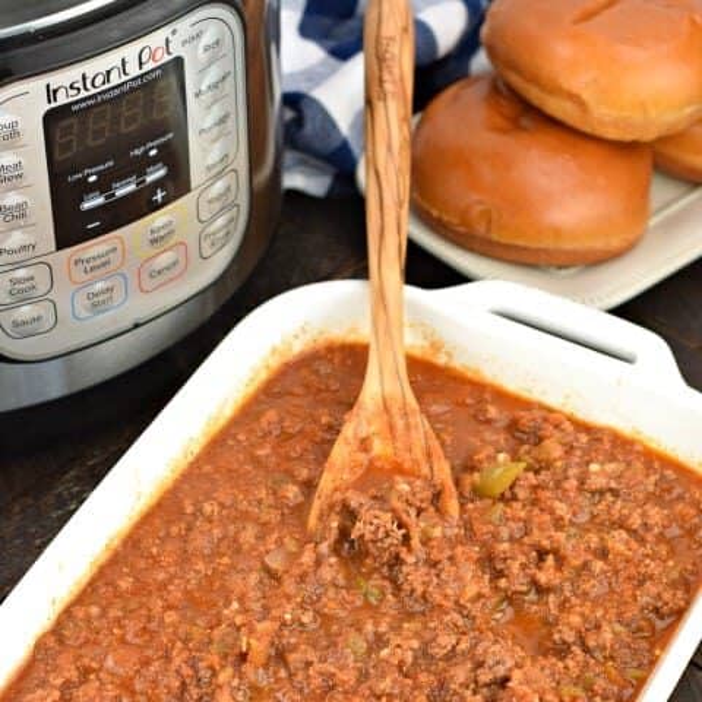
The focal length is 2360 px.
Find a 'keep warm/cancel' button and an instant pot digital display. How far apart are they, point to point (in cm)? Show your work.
'keep warm/cancel' button: pixel (163, 268), depth ≈ 91.5 cm
Instant pot digital display: pixel (117, 154), depth ≈ 86.7 cm
Difference in the image plane ≈ 4.2 cm
Depth difference = 91.5 - 86.7 = 4.8 cm
Straight-line distance = √(difference in the image plane² + depth difference²) = √(4.2² + 4.8²) = 6.4 cm
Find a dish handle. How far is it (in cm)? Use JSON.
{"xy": [571, 325], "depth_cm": 95.2}
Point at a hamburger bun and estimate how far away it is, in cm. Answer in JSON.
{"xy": [524, 180], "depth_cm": 102.5}
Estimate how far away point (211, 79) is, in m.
0.885
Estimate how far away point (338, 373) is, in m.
0.971
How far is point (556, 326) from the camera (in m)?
0.957
